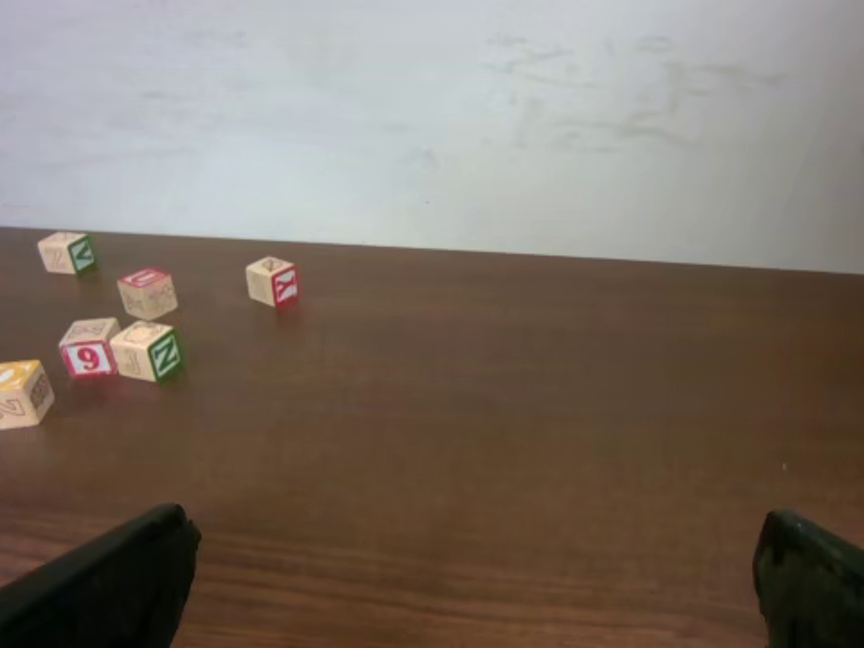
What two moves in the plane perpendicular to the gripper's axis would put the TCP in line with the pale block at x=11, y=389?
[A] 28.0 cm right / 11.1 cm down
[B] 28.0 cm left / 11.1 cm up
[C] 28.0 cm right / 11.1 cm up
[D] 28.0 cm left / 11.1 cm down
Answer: [D] 28.0 cm left / 11.1 cm down
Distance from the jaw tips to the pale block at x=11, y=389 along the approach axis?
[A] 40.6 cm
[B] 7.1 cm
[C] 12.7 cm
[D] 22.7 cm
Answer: [D] 22.7 cm
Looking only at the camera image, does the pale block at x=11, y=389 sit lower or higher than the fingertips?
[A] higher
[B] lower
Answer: [A] higher
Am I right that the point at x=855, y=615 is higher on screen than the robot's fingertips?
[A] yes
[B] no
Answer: [B] no
